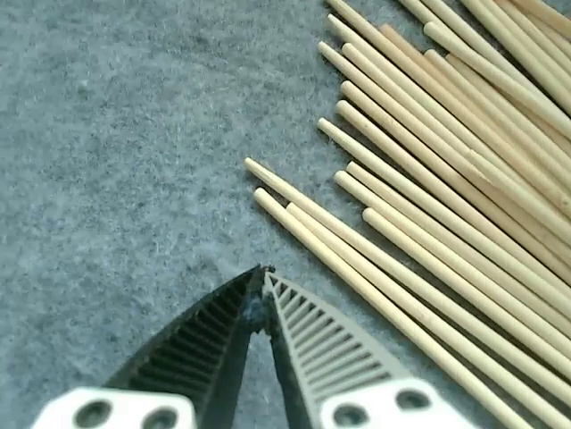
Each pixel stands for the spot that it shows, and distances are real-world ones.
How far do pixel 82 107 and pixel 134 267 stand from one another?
8.2 centimetres

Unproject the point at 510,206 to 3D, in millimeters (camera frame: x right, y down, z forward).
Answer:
(86, -4, 154)

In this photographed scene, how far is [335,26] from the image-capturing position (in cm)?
18.7

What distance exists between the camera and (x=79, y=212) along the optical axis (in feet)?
0.555

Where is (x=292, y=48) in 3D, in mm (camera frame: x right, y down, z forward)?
(3, -79, 189)

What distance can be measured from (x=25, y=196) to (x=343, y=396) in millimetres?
162

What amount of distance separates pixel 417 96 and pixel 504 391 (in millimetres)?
118

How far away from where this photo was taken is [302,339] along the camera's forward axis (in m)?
0.098

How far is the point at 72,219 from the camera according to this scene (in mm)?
168

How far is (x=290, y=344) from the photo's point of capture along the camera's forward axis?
9.6cm

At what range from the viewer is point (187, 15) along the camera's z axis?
19.9 centimetres

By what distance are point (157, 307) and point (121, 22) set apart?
142mm

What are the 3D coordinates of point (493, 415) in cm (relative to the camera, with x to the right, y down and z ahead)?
(7.0, 6.7, 13.6)

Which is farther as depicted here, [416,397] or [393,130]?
[393,130]

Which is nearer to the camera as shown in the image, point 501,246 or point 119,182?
point 501,246

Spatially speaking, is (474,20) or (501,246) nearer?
(501,246)

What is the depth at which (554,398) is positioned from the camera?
0.137 meters

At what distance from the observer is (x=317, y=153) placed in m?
0.172

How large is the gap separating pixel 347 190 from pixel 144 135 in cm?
9.3

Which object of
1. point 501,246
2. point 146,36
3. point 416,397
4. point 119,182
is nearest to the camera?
point 416,397

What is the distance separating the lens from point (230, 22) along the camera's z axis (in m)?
0.196

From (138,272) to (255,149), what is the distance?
0.227ft

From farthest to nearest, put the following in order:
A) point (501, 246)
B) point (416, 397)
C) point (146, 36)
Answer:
1. point (146, 36)
2. point (501, 246)
3. point (416, 397)
